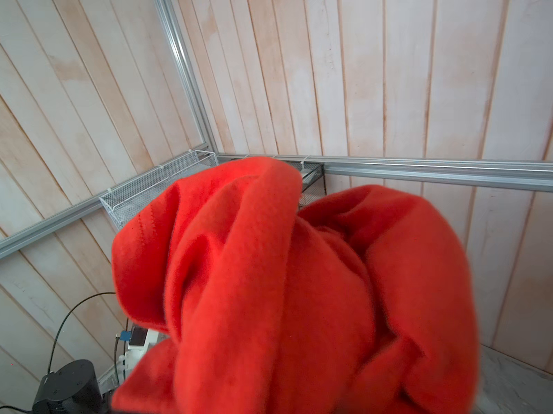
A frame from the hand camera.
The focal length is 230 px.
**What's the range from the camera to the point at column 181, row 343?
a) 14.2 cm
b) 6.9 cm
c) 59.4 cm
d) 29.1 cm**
b

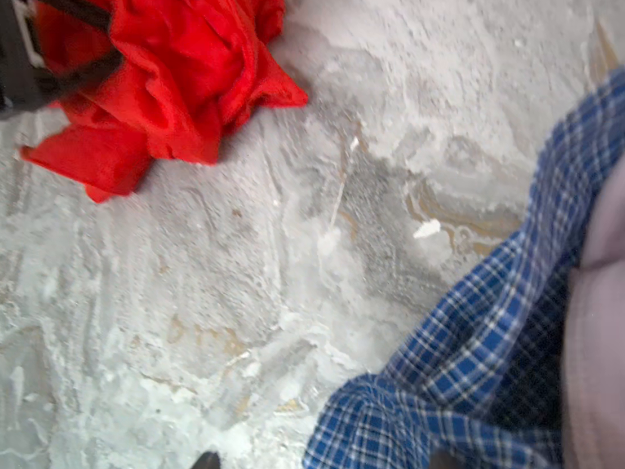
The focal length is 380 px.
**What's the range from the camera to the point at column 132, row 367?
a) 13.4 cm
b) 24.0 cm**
b

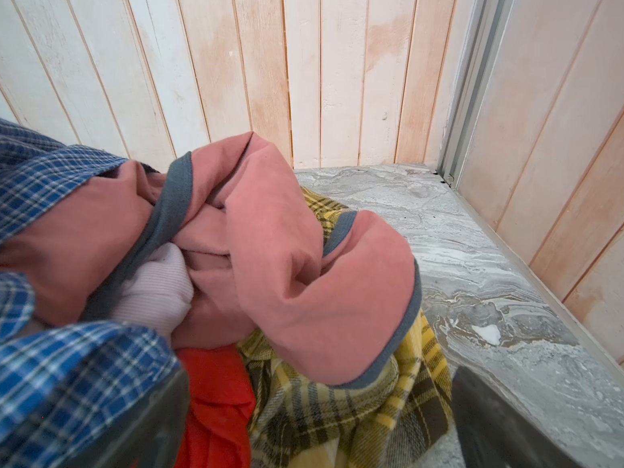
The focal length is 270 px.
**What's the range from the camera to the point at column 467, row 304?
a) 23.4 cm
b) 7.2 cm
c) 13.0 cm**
a

